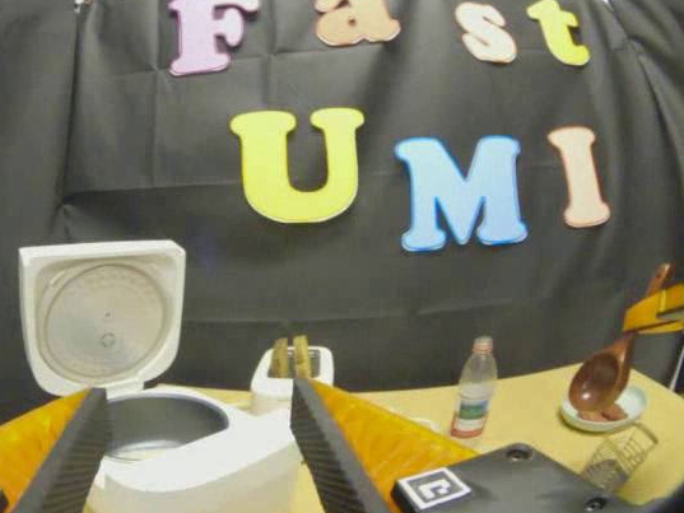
the cooker seen at (x=187, y=472) depth from viewpoint - 322 millimeters
the point at (x=298, y=243) depth from viewpoint - 1037 millimeters
the point at (x=251, y=231) depth from viewpoint - 1031 millimeters
the point at (x=68, y=241) depth from viewpoint - 1025 millimeters
the point at (x=238, y=13) depth from viewpoint - 1039 millimeters
the point at (x=522, y=213) depth from viewpoint - 1007 millimeters
the point at (x=88, y=50) depth - 1037 millimeters
